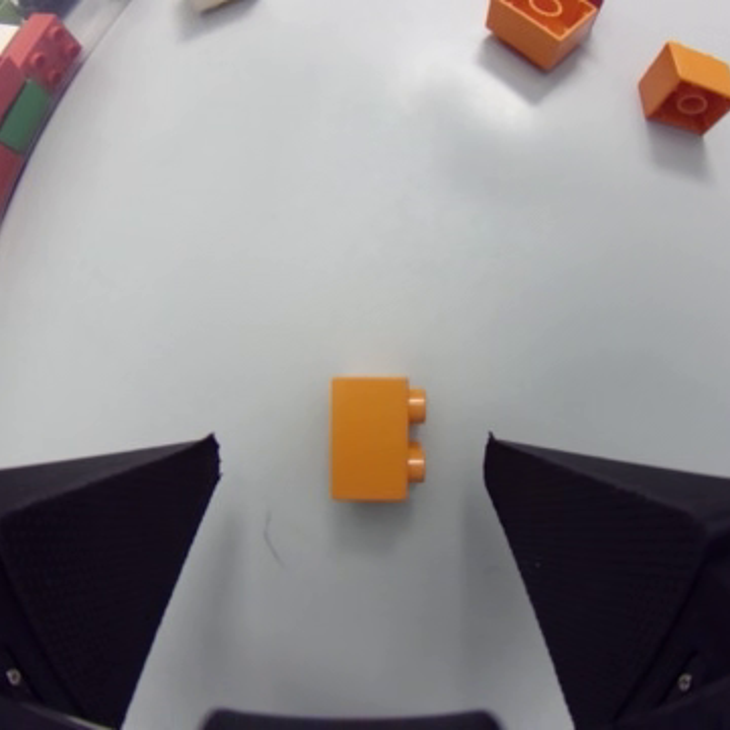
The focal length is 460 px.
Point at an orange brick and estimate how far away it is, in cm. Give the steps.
Position in the image: (376, 457)
Endpoints: (378, 378), (378, 499)
Size in pixels = 499 - 378 = 121 px
True size ~ 3.1 cm
Distance = focal length * true size / size in pixels = 460 * 3.1 / 121 = 11.8 cm
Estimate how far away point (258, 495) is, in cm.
14.3
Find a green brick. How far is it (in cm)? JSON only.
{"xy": [29, 110], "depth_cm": 15.5}
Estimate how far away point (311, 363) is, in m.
0.146
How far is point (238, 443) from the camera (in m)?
0.145
